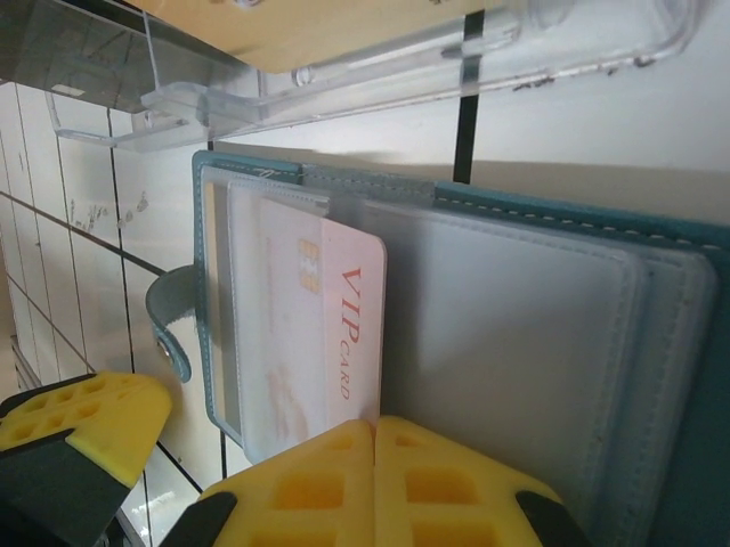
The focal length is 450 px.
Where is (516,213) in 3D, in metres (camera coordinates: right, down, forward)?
(0.026, -0.011, 0.076)

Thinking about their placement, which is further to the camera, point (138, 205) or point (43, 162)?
point (43, 162)

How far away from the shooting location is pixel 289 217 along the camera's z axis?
0.106m

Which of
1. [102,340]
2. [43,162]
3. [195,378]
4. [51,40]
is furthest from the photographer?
[43,162]

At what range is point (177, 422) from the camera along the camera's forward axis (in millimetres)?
216

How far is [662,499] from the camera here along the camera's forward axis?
0.066 meters

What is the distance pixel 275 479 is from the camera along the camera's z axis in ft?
0.222

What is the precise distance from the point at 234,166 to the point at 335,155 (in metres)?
0.036

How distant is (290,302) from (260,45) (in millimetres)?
60

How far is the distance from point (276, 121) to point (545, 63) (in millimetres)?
75

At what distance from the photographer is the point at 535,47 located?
0.073 m

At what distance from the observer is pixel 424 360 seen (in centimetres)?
8.8

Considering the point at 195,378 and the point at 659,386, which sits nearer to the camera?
the point at 659,386

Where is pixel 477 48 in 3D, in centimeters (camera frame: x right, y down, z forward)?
(2.0, -4.1, 8.0)

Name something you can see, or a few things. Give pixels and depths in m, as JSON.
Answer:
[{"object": "pockets", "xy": [513, 331], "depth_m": 0.074}]

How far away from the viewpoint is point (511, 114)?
78mm

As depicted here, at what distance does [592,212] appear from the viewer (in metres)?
0.069

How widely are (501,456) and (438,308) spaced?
2.9cm
